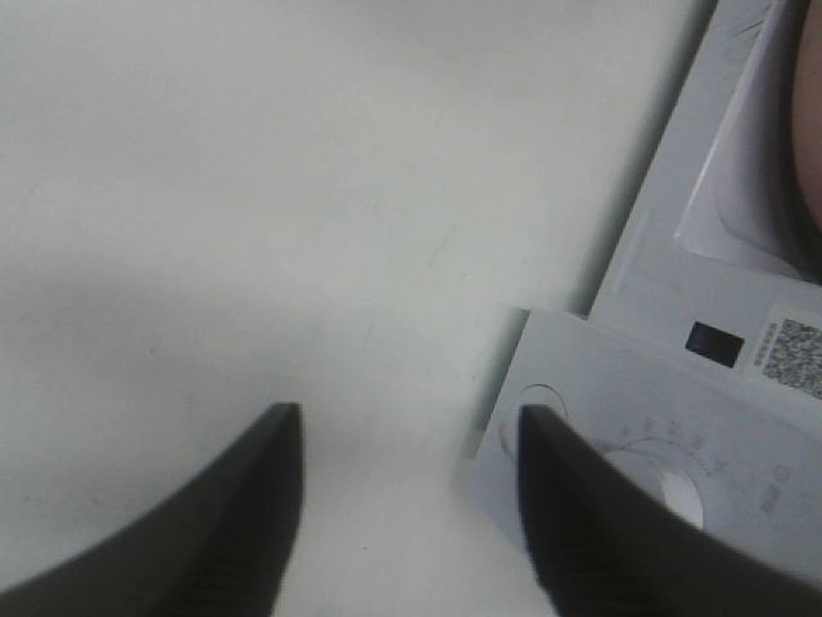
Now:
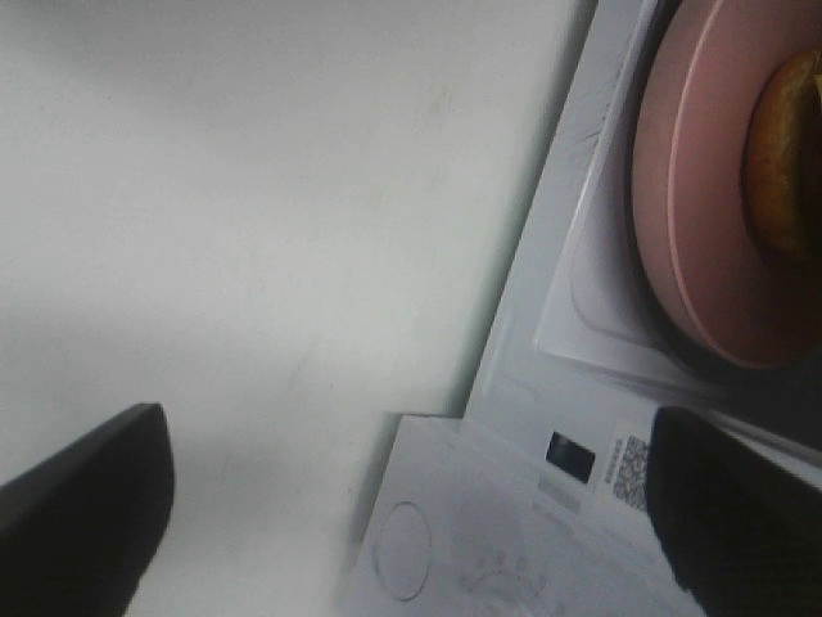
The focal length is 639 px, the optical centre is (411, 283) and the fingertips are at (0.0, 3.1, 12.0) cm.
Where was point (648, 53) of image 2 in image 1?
out of view
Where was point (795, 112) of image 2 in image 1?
out of view
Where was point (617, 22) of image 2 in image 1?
out of view
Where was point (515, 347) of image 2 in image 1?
[652, 246]
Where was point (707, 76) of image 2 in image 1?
out of view
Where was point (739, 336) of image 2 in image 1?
out of view
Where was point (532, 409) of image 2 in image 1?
[671, 302]
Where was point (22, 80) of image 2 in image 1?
out of view
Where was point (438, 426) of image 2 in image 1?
[572, 315]
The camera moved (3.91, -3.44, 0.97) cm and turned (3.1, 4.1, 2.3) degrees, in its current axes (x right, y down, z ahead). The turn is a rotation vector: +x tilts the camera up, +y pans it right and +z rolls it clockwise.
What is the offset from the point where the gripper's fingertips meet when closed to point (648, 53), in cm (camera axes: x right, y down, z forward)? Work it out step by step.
Match in image 1: out of view, so can't triangulate
Depth ≈ 27.0 cm
Right of the camera ≈ 9.9 cm
Down from the camera ≈ -9.6 cm
Offset = (right, down, depth) − fingertips = (9.9, -9.6, 27.0) − (0.0, 3.1, 12.0) = (9.9, -12.7, 15.0) cm
Between the fingers? no
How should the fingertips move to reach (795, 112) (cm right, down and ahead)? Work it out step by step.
Match in image 1: out of view, so can't triangulate
Depth ≈ 29.2 cm
Right of the camera ≈ 17.3 cm
Down from the camera ≈ -7.7 cm
Offset = (right, down, depth) − fingertips = (17.3, -7.7, 29.2) − (0.0, 3.1, 12.0) = (17.3, -10.8, 17.2) cm
Between the fingers? no
